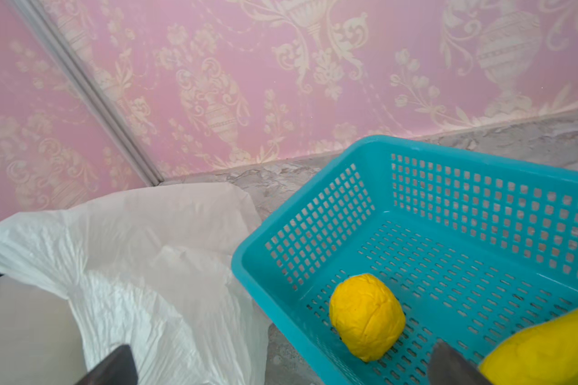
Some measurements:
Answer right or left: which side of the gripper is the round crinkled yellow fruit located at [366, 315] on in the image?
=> right
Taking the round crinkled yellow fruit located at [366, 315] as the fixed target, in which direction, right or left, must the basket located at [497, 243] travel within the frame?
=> left
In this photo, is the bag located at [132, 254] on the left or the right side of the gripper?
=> left
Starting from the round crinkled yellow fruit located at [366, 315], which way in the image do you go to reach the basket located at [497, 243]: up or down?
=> up
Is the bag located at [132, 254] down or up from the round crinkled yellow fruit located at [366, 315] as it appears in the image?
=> up
